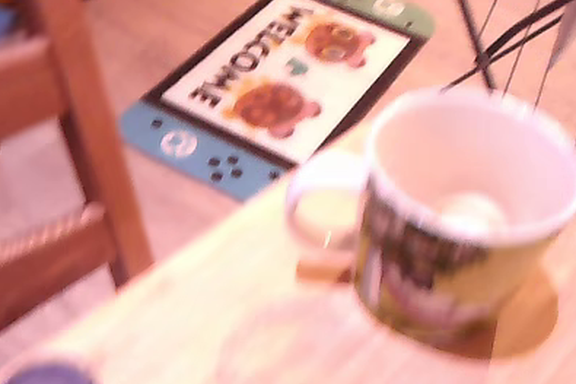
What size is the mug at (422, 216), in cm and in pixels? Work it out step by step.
Physical span ≈ 10.4 cm
Edge pixels: (354, 283), (535, 108)
Span in pixels = √((535 − 354)² + (283 − 108)²) = 252 px
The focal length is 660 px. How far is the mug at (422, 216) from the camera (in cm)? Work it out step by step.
Distance = focal length × physical span / span in pixels = 660 × 10.4 / 252 = 27.2 cm
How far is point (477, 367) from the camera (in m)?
0.286
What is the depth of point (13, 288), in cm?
45.9
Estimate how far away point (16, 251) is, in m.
0.452
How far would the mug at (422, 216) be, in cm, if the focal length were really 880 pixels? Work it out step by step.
Distance = focal length × physical span / span in pixels = 880 × 10.4 / 252 = 36.3 cm
